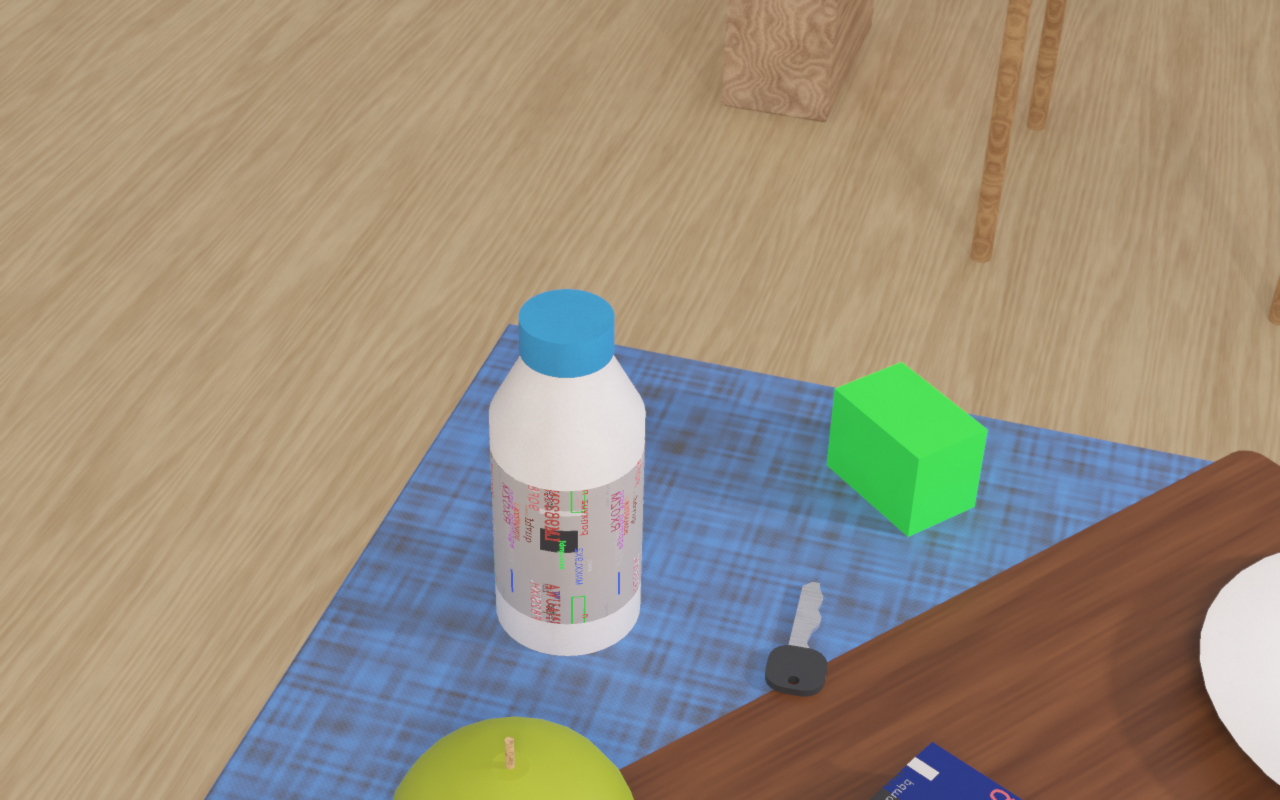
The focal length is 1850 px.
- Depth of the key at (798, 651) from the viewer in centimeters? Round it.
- 63 cm.
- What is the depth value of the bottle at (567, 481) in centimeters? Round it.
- 58 cm.
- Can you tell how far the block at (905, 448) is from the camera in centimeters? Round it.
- 67 cm.
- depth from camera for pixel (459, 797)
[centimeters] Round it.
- 50 cm.
